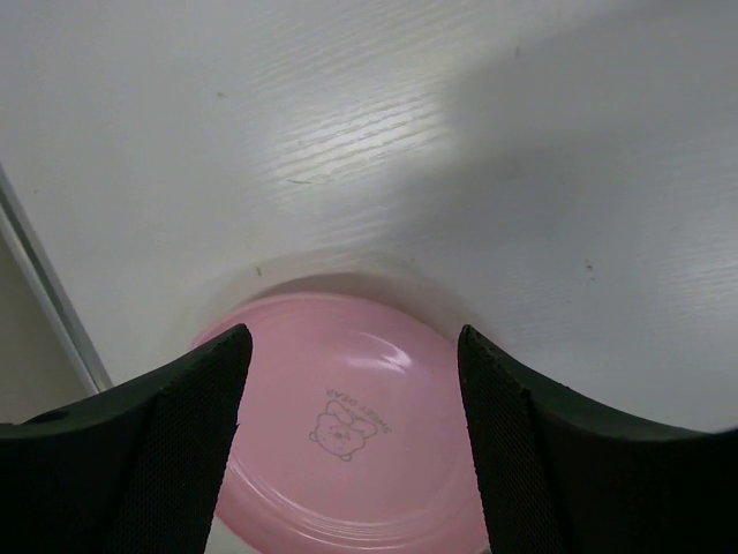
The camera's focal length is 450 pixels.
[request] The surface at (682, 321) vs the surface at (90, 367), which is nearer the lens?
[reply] The closer one is the surface at (682, 321).
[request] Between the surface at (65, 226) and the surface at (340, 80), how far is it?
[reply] Close to 18.7 centimetres.
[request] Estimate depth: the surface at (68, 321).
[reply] Estimated at 29.3 centimetres.
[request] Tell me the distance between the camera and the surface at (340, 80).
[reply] Roughly 20.6 centimetres from the viewpoint.
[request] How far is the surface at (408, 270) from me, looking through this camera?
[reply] About 23.1 centimetres from the camera.
